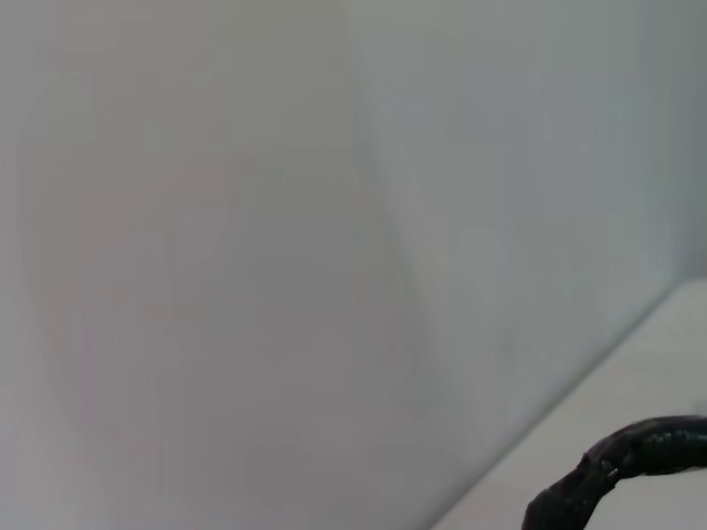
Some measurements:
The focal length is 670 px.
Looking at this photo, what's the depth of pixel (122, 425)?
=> 38.4 centimeters
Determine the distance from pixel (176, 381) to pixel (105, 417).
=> 4.4 centimeters
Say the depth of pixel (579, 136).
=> 64.3 centimeters
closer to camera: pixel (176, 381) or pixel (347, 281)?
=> pixel (176, 381)
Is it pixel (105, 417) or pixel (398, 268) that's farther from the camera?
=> pixel (398, 268)
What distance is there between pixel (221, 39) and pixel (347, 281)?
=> 18.2 centimeters
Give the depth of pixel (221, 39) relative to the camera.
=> 39.3 centimeters
